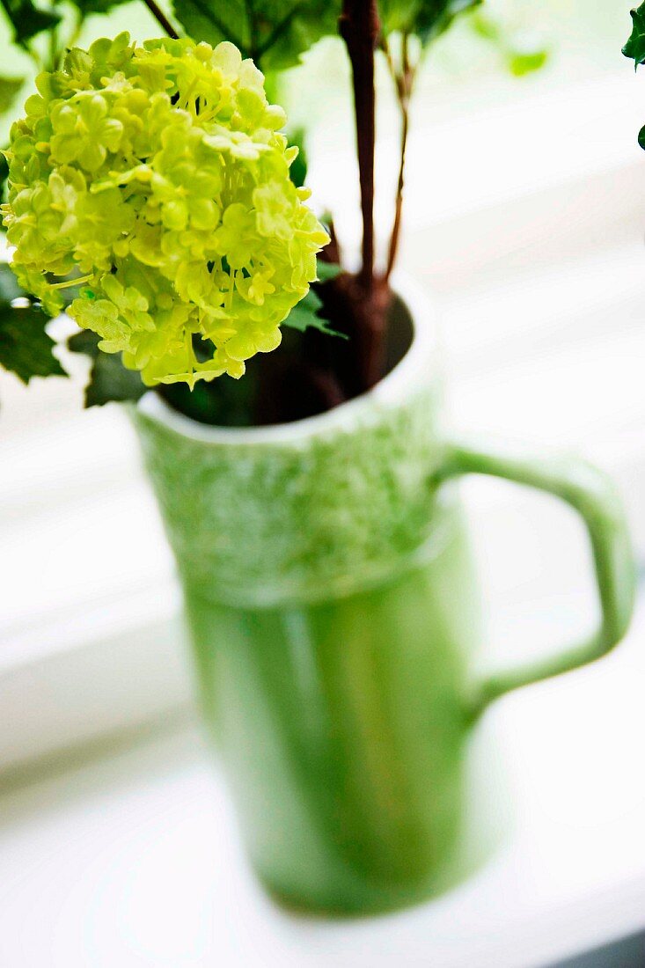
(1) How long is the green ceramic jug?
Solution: 21.9 cm
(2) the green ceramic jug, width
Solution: 15.5 cm
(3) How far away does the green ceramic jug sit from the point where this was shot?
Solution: 51.1 cm
